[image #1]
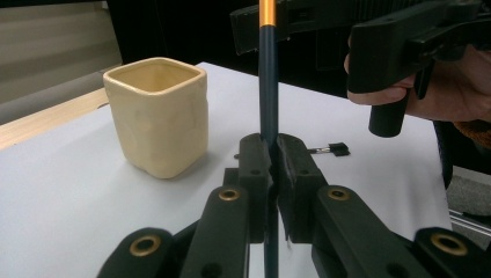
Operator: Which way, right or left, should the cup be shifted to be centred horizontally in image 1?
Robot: right
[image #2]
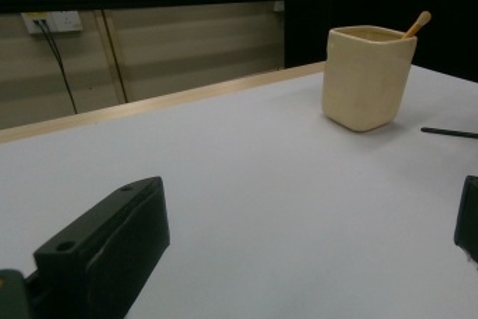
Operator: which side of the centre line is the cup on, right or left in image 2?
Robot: right
